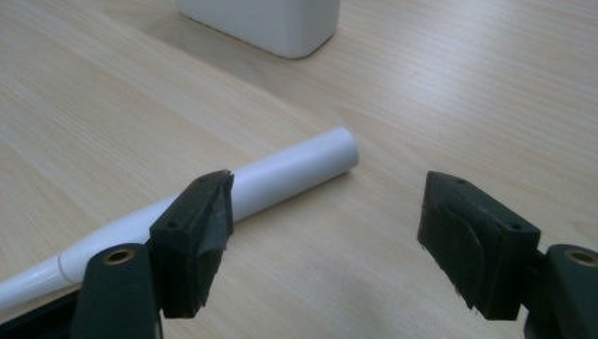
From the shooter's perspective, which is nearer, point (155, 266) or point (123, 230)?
point (155, 266)

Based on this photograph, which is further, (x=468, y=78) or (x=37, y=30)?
(x=37, y=30)

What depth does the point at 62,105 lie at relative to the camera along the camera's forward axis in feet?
0.726

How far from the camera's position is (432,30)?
0.837ft

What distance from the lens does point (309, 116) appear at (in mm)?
207

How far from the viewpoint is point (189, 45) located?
253mm

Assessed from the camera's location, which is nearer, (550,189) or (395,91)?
(550,189)

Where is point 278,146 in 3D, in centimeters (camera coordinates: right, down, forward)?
(-1.3, -1.5, 19.4)

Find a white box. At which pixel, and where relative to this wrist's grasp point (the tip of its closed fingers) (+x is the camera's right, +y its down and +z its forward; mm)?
(264, 21), offset (-33, -112, 107)

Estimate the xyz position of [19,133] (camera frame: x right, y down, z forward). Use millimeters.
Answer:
(-191, -24, 208)

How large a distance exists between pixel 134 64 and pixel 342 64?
0.164 m

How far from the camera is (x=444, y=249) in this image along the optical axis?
87mm

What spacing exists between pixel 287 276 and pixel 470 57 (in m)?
0.214

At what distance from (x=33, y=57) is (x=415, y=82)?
1.009 ft

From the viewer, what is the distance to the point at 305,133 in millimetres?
199

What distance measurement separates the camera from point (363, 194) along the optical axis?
0.174m

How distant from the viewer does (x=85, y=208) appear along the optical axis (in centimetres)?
17.5

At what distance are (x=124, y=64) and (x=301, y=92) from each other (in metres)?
0.146
